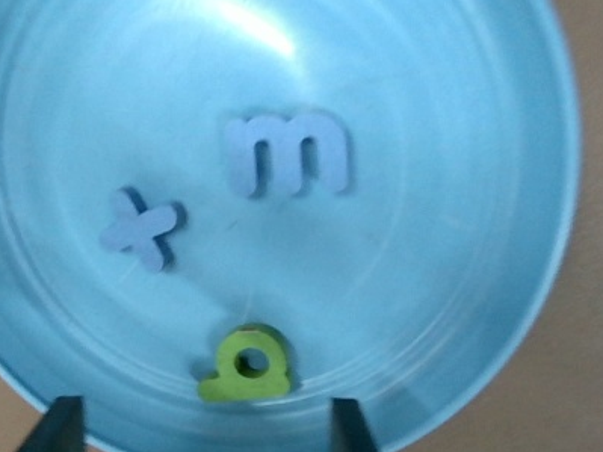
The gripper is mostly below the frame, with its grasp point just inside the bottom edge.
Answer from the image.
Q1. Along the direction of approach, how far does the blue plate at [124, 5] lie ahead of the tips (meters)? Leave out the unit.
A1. 0.026

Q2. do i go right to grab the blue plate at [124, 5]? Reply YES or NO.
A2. NO.

